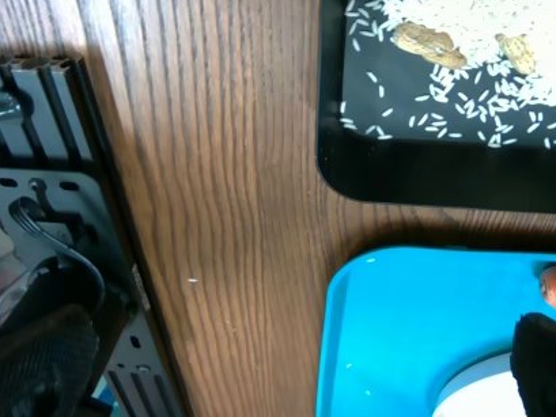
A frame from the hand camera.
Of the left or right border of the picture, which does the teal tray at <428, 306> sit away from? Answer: left
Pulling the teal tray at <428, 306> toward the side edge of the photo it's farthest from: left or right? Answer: left
